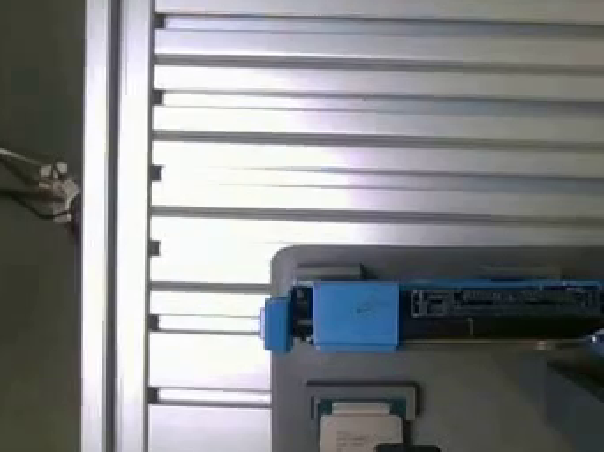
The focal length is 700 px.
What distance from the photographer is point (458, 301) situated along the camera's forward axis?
0.691 feet

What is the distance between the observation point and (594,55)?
0.36 metres

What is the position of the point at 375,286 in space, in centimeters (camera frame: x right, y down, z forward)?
(2.2, 1.8, 20.8)

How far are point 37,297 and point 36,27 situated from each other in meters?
0.45

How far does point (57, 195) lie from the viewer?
867 mm

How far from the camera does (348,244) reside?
1.211 ft

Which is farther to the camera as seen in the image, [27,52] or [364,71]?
[27,52]

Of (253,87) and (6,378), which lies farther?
(6,378)

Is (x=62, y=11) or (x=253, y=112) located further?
(x=62, y=11)

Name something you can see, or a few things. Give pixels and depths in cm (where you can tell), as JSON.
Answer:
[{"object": "grey holder", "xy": [527, 417], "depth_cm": 35.1}, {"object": "cpu", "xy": [361, 442]}, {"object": "hard drive", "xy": [456, 315], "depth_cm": 21.0}]

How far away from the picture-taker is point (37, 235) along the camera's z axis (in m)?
1.22

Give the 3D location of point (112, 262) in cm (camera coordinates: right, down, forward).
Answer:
(-10.2, 2.0, 38.0)

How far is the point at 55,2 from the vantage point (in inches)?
47.41

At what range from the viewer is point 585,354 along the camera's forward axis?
34.8 cm

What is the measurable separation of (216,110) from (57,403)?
1.00 m

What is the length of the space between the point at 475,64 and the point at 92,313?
0.24 m

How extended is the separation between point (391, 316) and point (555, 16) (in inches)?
9.10

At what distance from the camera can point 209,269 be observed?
1.231 ft
